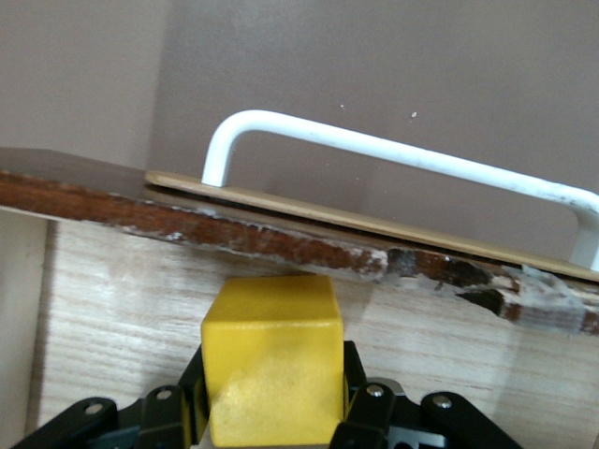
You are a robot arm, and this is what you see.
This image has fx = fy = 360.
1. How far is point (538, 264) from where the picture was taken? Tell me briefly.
Somewhere near 13.4 cm.
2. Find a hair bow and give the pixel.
I don't see the hair bow anywhere in the frame.
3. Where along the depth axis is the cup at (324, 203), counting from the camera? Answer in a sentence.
I don't see the cup anywhere in the frame.
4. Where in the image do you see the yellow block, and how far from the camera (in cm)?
(273, 369), 12.7 cm
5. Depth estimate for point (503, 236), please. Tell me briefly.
29.8 cm, roughly.
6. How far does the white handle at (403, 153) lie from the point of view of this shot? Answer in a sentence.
It's about 13.1 cm away.
